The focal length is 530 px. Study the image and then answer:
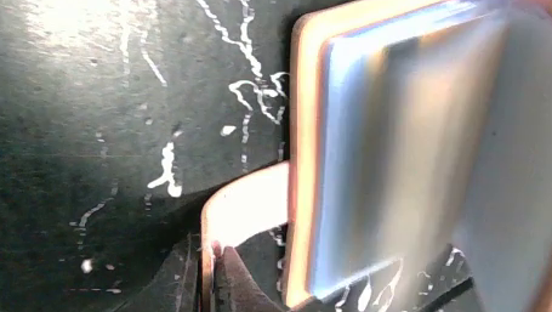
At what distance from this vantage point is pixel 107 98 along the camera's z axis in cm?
11.3

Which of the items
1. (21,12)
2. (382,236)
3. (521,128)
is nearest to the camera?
(21,12)

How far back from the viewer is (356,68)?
0.496 ft

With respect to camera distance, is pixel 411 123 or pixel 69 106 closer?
pixel 69 106

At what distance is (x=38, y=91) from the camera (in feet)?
0.336

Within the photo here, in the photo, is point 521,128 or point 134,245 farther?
point 521,128

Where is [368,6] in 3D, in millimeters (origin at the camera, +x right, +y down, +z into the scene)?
(24, -40, 149)

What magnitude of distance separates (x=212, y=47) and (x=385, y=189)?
3.40 inches

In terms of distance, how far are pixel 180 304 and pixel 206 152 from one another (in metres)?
0.050

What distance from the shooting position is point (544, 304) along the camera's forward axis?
0.152 metres

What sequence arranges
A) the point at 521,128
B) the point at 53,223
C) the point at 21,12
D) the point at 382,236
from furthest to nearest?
1. the point at 382,236
2. the point at 521,128
3. the point at 53,223
4. the point at 21,12

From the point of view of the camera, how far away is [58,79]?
4.09 inches

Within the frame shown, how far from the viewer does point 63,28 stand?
0.330 ft

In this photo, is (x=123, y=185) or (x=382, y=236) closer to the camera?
(x=123, y=185)

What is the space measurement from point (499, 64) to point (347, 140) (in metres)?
0.055

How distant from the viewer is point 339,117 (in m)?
0.156

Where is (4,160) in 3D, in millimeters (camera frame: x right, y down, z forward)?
(-56, 1, 103)

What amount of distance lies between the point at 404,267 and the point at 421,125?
8.2 centimetres

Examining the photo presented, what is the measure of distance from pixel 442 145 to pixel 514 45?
38mm

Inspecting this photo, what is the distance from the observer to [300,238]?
0.173 m

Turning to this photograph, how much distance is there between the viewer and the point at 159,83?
120 millimetres

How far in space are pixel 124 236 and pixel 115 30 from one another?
0.172ft

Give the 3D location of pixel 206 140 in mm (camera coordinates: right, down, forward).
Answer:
(-18, -4, 135)
